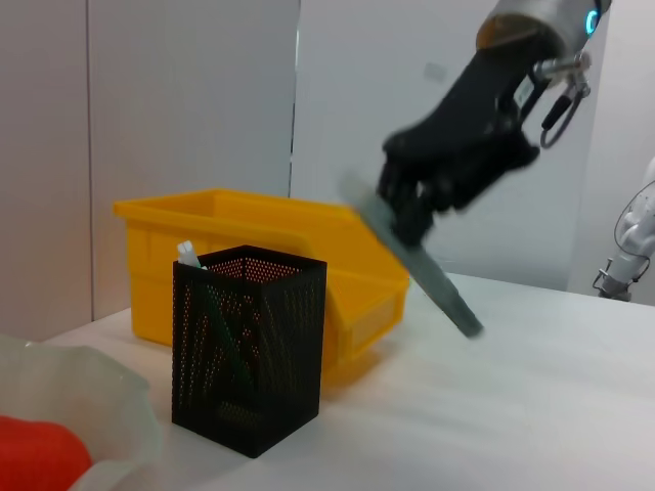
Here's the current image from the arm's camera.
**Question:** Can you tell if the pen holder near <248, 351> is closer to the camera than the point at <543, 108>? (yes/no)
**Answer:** Yes

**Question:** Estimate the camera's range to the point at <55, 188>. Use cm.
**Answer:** 51.5 centimeters

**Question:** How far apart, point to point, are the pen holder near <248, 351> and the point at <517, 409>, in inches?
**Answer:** 8.6 inches

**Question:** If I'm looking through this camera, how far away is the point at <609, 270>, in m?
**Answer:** 1.810 meters

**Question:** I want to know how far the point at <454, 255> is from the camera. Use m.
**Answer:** 0.851 meters

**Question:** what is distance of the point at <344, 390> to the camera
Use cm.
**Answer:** 47.2 centimeters

